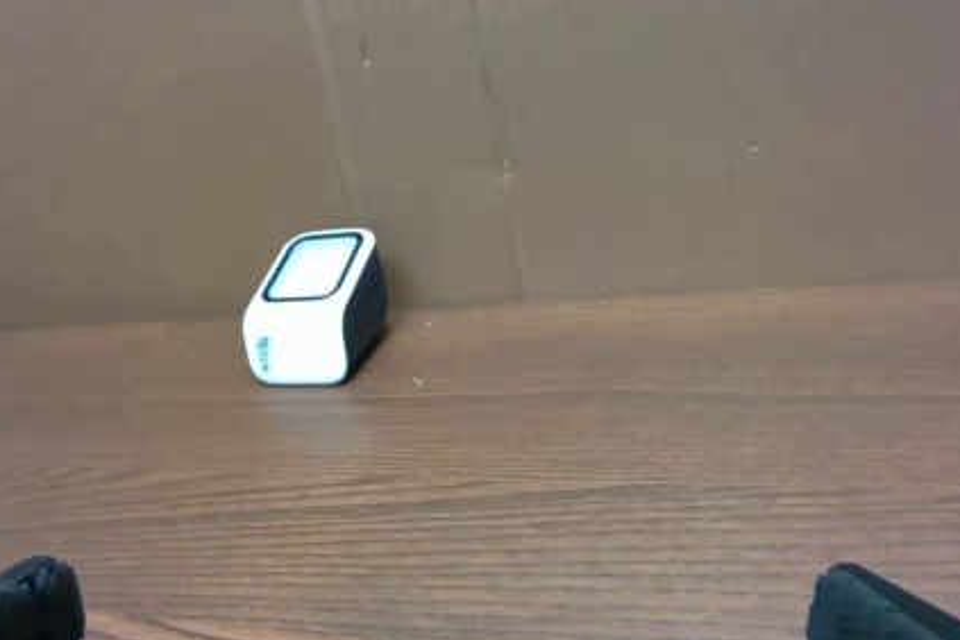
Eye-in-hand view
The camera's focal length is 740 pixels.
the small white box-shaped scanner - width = 0.113 m
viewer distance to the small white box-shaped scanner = 0.572 m
